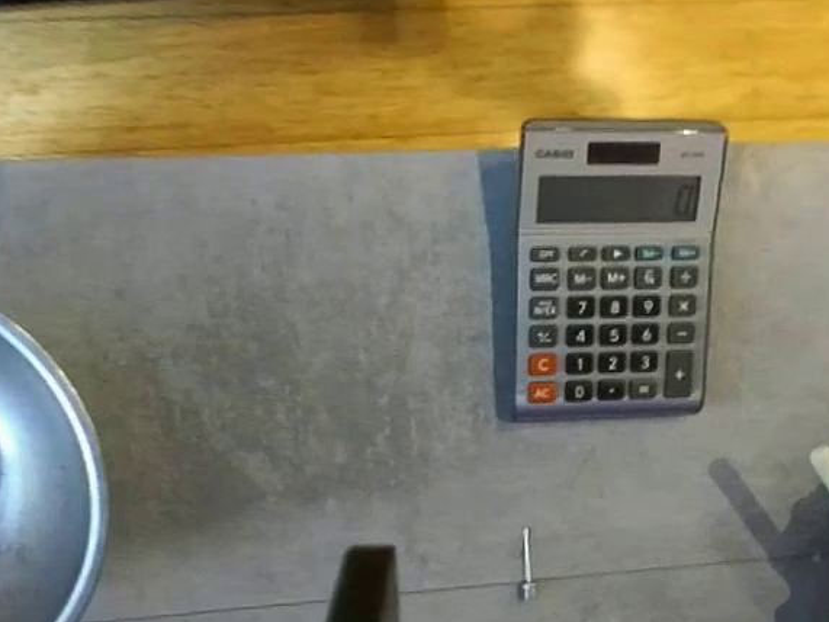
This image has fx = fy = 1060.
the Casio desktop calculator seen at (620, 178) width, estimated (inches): 3.8
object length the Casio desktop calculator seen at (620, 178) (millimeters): 144
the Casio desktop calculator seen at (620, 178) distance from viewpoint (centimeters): 51.4
